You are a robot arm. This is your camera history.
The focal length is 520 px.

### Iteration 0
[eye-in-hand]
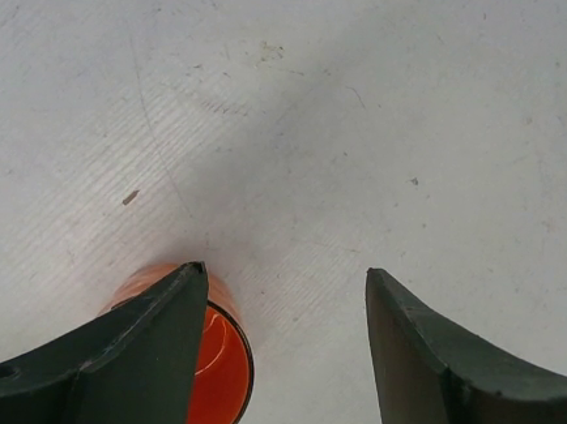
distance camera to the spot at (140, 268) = 32.4 cm

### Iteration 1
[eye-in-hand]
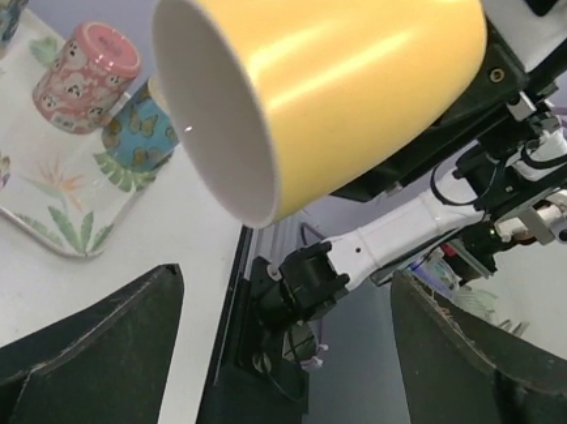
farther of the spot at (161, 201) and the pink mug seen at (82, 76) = the spot at (161, 201)
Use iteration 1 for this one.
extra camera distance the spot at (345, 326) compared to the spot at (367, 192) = 58.4 cm

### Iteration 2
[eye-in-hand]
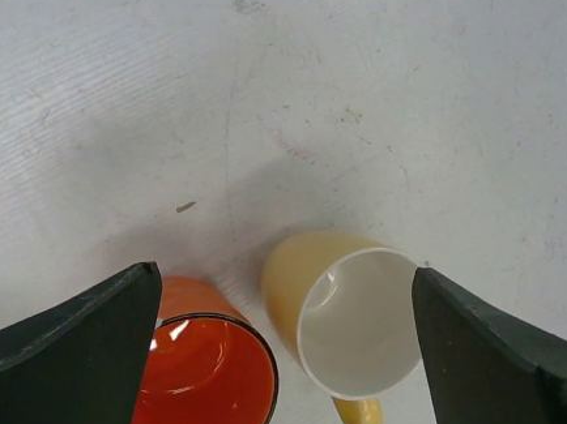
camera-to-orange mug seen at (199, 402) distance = 31.2 cm
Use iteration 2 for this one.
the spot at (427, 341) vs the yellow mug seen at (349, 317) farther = the yellow mug seen at (349, 317)
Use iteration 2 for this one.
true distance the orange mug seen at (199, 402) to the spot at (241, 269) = 8.6 cm
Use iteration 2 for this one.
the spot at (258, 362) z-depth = 27.8 cm
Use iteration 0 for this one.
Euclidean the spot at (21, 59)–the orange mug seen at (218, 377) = 21.5 cm
